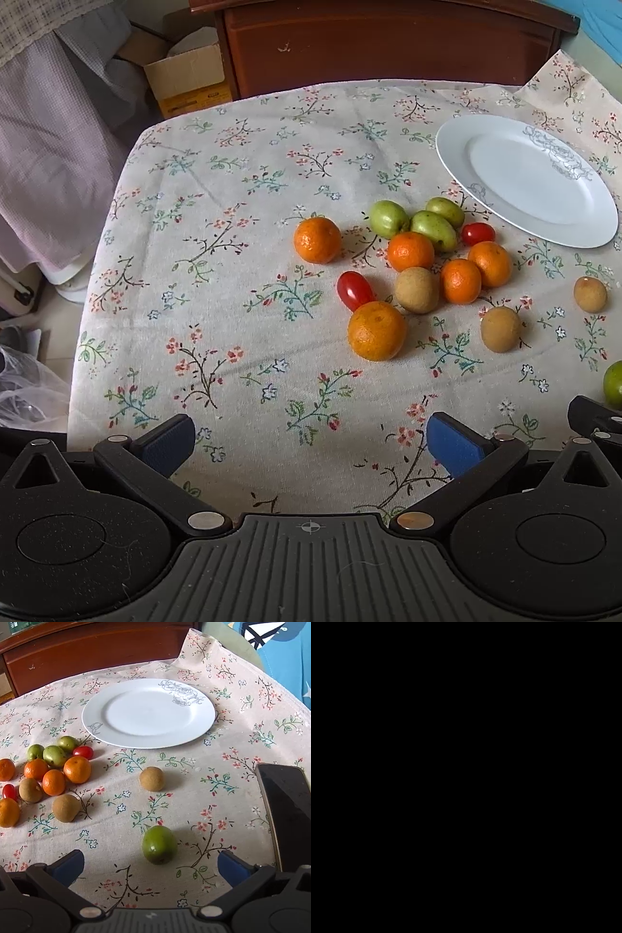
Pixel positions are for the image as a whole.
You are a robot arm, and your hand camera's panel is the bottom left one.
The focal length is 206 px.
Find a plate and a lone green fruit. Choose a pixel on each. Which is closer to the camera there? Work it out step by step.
Plate: at (98, 712), depth ~ 29.5 cm
Lone green fruit: at (159, 844), depth ~ 16.1 cm
Compare the depths: 16.1 < 29.5
Closer: lone green fruit
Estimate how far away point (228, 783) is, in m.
0.224
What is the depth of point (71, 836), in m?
0.195
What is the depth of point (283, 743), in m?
0.237
